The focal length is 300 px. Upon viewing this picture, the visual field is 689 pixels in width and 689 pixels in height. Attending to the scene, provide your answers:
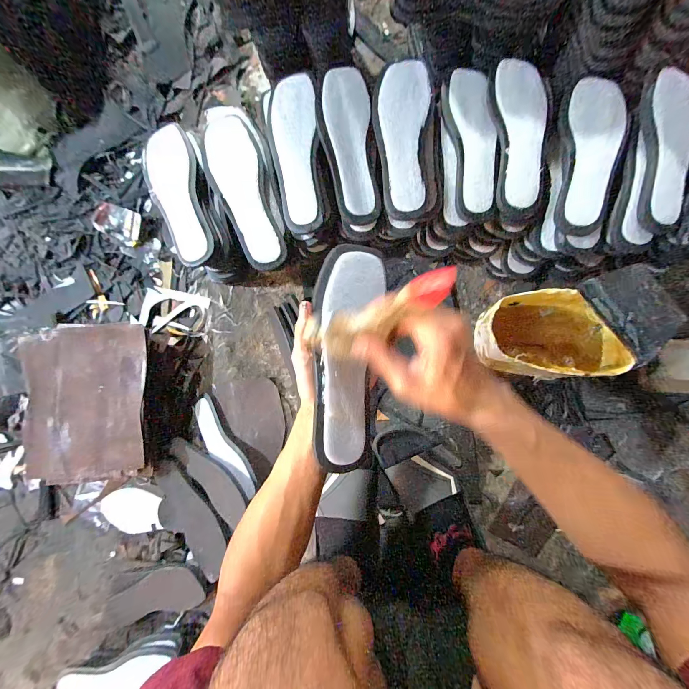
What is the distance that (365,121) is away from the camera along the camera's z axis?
45.7 centimetres

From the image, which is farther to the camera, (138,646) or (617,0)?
(138,646)

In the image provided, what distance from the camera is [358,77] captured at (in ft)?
1.51

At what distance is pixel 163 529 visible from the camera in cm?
63.5

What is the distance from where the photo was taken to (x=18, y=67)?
0.62 meters

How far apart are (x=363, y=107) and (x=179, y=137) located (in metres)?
0.30

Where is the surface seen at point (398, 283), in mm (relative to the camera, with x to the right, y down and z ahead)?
(106, -121, 599)

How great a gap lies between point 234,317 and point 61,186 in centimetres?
51.9

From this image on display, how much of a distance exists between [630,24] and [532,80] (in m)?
0.13

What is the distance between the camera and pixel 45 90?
65.6 cm

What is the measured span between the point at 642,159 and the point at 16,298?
47.88 inches

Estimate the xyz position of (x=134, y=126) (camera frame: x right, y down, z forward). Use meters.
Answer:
(-0.497, -0.515, 0.714)

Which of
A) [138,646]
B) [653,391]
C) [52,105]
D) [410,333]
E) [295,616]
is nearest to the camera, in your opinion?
[295,616]

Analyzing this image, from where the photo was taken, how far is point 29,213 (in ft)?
2.28

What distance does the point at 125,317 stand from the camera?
2.254 ft

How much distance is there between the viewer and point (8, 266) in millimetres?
686

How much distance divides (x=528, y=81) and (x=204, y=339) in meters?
0.72

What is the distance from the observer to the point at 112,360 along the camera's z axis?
1.862 feet

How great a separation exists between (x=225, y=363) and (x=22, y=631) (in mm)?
718

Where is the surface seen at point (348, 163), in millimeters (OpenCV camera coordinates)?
(6, -269, 450)

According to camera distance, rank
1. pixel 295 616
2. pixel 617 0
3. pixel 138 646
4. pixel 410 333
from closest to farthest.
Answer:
1. pixel 295 616
2. pixel 410 333
3. pixel 617 0
4. pixel 138 646

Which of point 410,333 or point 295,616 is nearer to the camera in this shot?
point 295,616

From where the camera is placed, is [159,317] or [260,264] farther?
[159,317]
